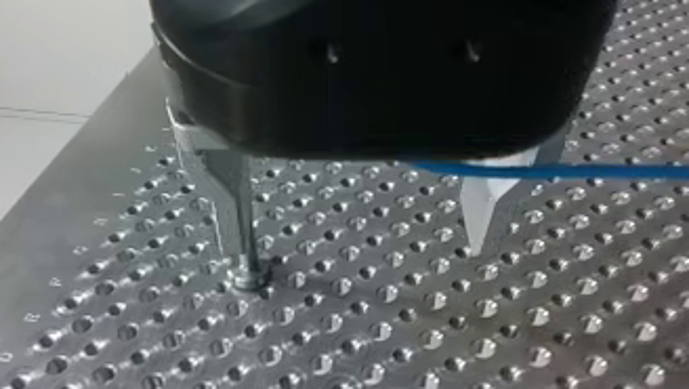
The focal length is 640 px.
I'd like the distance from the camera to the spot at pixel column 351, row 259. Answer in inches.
11.4 in
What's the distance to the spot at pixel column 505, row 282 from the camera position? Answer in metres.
0.275 m
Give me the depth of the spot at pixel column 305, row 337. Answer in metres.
0.254 m
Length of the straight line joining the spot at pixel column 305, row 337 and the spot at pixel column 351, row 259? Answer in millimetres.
49 mm
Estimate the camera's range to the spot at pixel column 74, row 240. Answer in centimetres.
29.6 cm
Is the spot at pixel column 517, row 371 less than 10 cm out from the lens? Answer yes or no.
no
